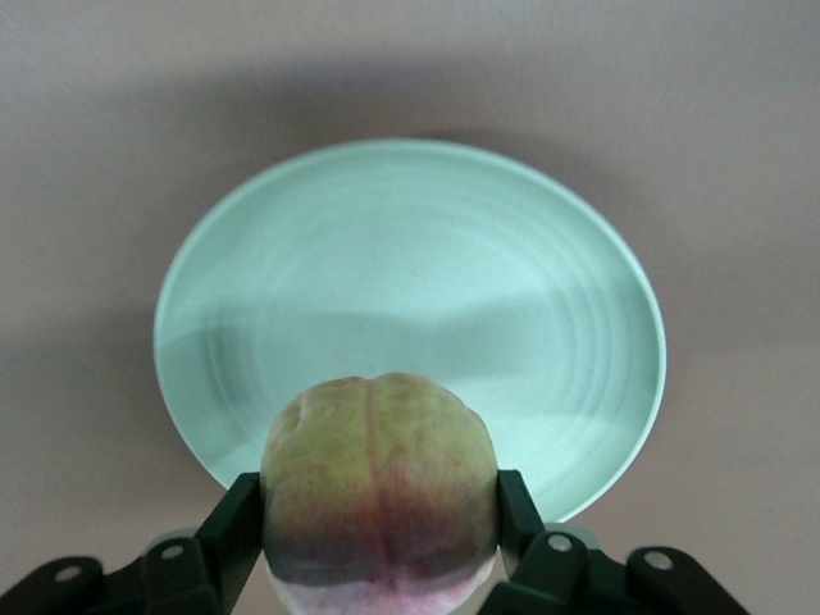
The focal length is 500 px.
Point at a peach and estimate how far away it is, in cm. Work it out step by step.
Location: (379, 467)
Edge pixels: (263, 493), (495, 493)
Size in the image = 495 - 263 = 232 px
True size ~ 6.3 cm
Distance from the camera = focal length * true size / size in the image = 500 * 6.3 / 232 = 13.6 cm
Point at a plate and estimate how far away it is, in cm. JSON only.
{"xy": [437, 259], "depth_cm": 21.7}
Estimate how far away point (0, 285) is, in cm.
23.8
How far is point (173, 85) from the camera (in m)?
0.19
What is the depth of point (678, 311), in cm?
22.7
